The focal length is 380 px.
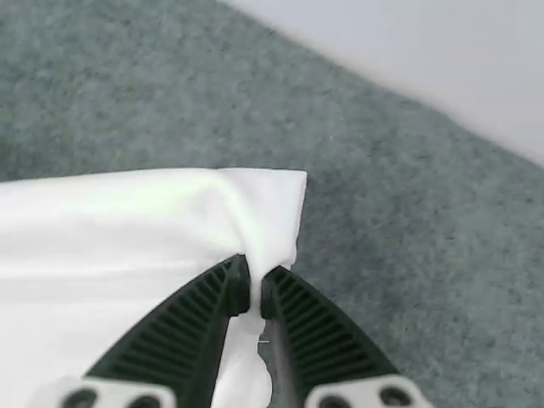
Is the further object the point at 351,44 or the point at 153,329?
the point at 351,44

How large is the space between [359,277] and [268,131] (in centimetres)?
11.3

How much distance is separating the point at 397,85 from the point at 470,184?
0.092 metres

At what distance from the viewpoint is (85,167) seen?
0.222 metres

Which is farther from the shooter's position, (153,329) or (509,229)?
(509,229)

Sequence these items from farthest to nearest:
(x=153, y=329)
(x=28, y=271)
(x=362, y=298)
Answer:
1. (x=362, y=298)
2. (x=28, y=271)
3. (x=153, y=329)

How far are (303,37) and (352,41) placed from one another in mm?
37

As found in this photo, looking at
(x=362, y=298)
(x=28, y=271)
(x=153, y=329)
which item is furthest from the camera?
(x=362, y=298)

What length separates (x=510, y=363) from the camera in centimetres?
26.3

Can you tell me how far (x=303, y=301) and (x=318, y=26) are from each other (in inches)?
9.12

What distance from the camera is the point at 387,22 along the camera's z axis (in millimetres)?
272

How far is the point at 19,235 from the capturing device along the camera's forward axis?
6.69 inches

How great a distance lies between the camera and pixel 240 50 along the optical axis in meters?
0.263

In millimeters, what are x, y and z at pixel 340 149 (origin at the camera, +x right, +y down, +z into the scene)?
(42, -39, 267)

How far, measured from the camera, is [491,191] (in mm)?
290

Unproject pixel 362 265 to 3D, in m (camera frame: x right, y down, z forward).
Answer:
(0.054, 0.040, 0.251)

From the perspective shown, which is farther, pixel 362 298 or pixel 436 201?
pixel 436 201

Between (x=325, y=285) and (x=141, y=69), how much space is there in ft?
0.588

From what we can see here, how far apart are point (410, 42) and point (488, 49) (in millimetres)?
52

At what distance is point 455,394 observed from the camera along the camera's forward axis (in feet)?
0.812

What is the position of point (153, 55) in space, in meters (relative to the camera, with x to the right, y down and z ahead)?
(-0.081, -0.095, 0.246)

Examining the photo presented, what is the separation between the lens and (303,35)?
27.9cm

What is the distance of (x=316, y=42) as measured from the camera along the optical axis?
28.0 cm
